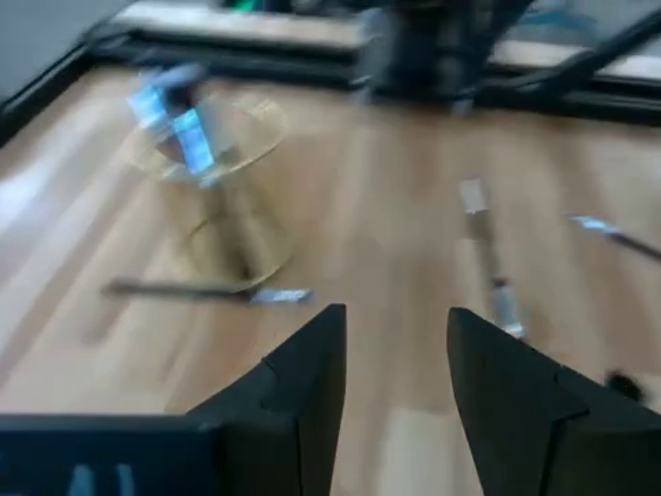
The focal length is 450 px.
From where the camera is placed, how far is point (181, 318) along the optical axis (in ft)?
0.980

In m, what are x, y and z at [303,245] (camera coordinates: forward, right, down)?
(0.341, -0.019, -0.001)

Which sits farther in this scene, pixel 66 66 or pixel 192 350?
pixel 66 66

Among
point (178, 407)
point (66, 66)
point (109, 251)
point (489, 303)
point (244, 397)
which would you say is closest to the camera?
point (244, 397)

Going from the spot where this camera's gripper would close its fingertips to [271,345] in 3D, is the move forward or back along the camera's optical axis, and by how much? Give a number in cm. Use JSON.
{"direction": "forward", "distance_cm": 17.7}

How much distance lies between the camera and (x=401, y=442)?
0.243 m

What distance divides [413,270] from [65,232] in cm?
26.5

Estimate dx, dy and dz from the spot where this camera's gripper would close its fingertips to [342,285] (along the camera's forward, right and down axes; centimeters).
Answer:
(20.7, -1.0, 0.7)

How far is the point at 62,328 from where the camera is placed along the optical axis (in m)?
0.295

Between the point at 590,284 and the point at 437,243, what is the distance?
116 mm

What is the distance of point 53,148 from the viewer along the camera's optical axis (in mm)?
423

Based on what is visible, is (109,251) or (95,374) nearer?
(95,374)

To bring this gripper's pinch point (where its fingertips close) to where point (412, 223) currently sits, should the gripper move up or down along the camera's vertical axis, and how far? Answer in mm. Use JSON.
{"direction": "up", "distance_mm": 39}

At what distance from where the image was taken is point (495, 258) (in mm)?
331

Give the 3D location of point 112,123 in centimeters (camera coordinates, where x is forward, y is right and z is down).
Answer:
(44.9, -21.1, -12.1)

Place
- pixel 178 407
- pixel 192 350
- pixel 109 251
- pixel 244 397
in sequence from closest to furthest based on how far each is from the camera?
pixel 244 397 < pixel 178 407 < pixel 192 350 < pixel 109 251

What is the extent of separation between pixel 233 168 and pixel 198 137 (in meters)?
0.029

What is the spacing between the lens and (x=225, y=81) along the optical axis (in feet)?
1.660

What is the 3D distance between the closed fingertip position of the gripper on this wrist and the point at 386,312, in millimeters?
195

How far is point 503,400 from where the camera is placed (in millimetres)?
74

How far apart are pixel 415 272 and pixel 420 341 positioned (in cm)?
5.7

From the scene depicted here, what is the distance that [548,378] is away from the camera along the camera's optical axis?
0.068 m

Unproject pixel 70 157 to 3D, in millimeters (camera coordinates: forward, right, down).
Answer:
(414, -230, -80)

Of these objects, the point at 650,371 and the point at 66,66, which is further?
the point at 66,66

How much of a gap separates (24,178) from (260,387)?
419 millimetres

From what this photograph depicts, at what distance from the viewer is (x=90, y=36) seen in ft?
1.720

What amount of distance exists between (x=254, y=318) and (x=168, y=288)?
0.216 feet
